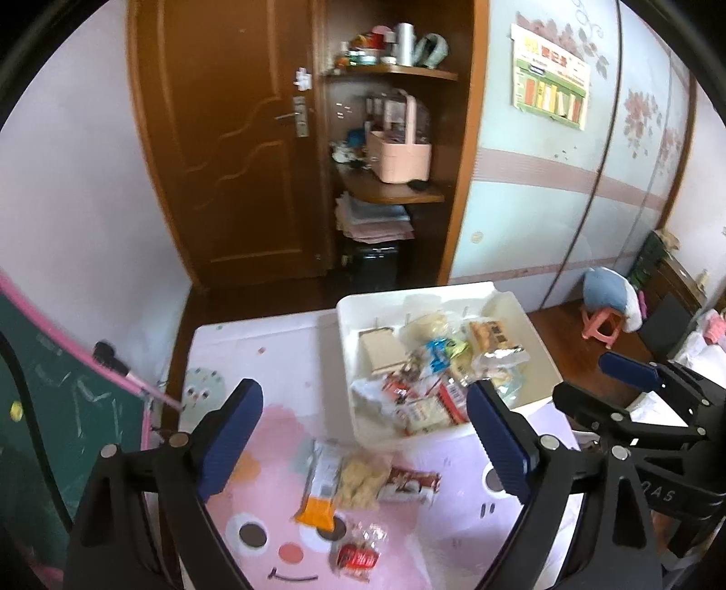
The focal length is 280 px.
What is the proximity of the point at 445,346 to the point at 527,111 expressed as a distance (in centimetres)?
80.0

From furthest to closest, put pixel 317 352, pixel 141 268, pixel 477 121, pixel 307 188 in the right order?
pixel 307 188 > pixel 141 268 > pixel 477 121 > pixel 317 352

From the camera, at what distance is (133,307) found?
88.3 cm

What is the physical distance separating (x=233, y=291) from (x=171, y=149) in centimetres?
89.7

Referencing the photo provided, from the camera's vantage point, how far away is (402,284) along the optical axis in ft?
4.450

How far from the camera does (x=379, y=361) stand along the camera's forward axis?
0.411 m

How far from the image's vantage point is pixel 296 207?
4.299 feet

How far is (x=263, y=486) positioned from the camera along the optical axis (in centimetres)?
32.4

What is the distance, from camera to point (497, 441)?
0.079 m

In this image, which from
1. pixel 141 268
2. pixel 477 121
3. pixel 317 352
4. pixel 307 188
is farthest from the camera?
pixel 307 188

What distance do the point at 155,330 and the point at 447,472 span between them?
1.301 m

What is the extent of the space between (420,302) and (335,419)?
245 millimetres

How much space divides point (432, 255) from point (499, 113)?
0.591 m

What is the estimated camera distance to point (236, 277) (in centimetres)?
153.9

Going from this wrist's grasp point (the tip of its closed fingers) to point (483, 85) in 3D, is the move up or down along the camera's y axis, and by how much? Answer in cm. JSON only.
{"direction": "up", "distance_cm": 63.7}

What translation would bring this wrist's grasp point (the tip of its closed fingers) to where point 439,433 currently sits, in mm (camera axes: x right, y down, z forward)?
(94, 114, 169)

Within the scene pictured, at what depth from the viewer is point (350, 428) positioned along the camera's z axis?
39.2 centimetres

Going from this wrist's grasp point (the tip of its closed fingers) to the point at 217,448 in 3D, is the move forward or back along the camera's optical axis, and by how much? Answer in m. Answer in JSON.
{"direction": "back", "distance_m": 0.061}

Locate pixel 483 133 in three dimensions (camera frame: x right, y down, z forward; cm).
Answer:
(36.2, -51.5, 65.1)

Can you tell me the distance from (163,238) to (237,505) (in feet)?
4.534

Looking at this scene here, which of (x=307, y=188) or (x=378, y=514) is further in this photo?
(x=307, y=188)

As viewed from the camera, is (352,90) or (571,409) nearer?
(571,409)

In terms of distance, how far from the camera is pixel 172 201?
1137 mm

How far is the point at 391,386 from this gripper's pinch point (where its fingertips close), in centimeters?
24.5

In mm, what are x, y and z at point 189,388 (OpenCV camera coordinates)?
(-313, 147, 425)

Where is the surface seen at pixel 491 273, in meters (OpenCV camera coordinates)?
(0.568, -0.147, 1.118)
